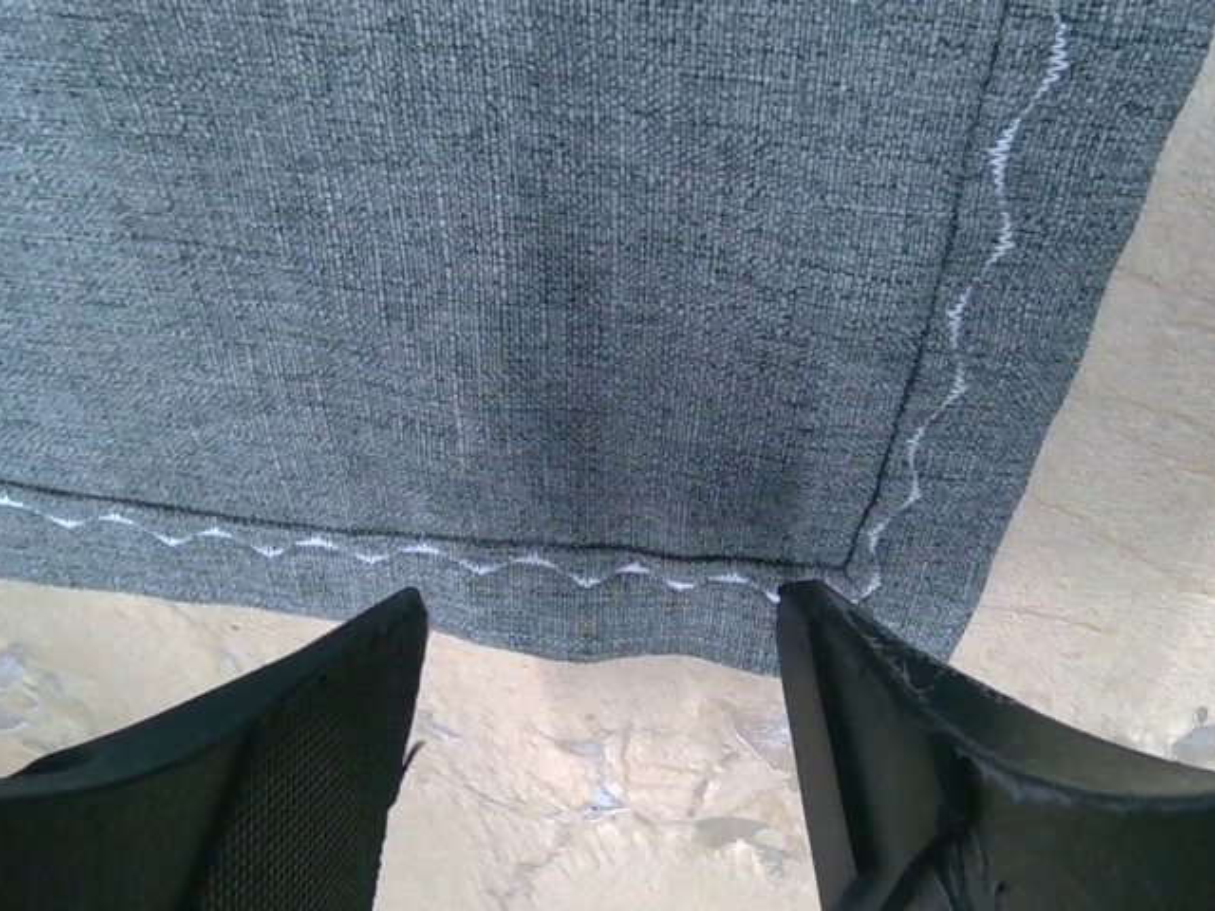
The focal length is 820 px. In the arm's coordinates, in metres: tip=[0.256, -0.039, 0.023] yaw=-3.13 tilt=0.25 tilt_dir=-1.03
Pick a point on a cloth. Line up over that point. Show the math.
Cloth: pixel (547, 312)
Spot straight below the gripper: (627, 549)
Gap right in the picture ~ -0.012 m
Gap up in the picture ~ 0.050 m
Picture right, in the arm's axes = (cos(yaw), sin(yaw)) = (cos(-3.13), sin(-3.13)) = (-1.000, -0.012)
Picture up, in the arm's axes = (-sin(yaw), cos(yaw)) = (0.012, -1.000)
Move = gap right * picture right + gap up * picture up = -0.012 * (-1.000, -0.012) + 0.050 * (0.012, -1.000) = (0.013, -0.050) m
Target = tip + move = (0.256, -0.039) + (0.013, -0.050) = (0.269, -0.089) m
Distance to move = sqrt(0.013**2 + (-0.050)**2) = 0.052 m
Already lined up (within 0.02 m)? 0.052 >= 0.02, so no
